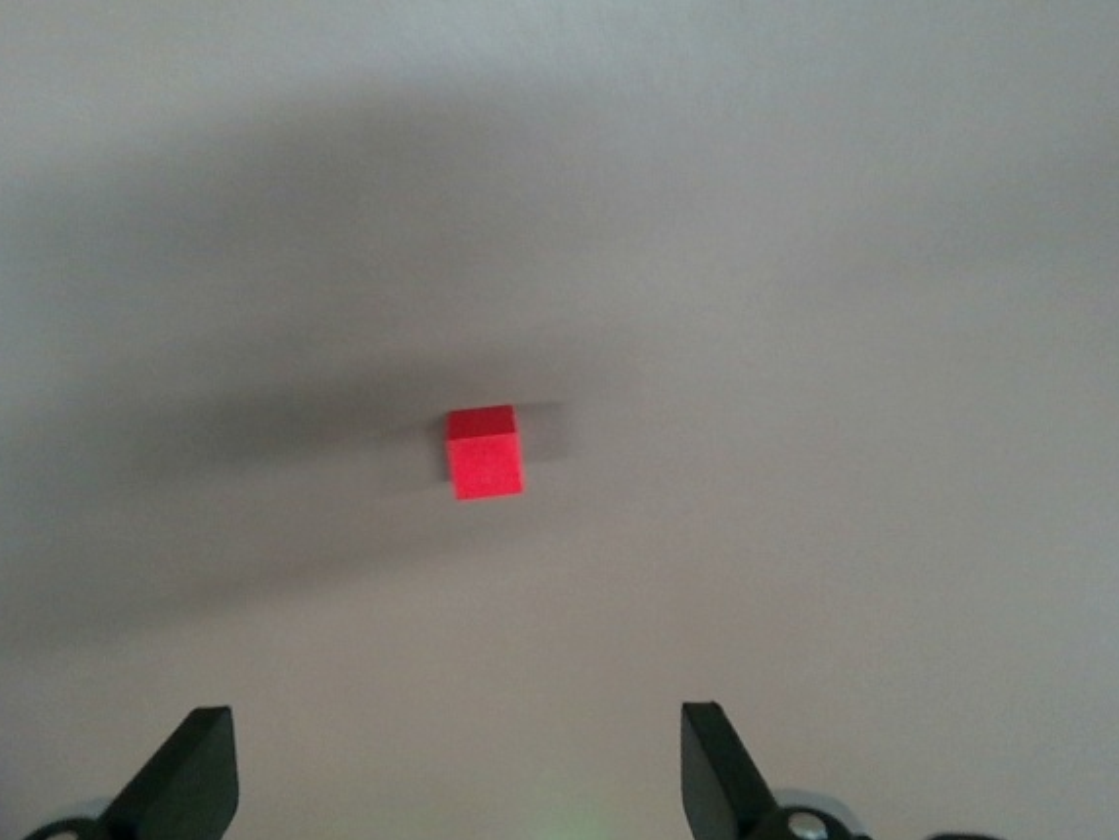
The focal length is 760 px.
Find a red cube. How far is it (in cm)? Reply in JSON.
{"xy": [486, 447], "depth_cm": 37.8}
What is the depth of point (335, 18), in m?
0.315
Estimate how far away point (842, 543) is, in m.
0.452
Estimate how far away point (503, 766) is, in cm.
52.4
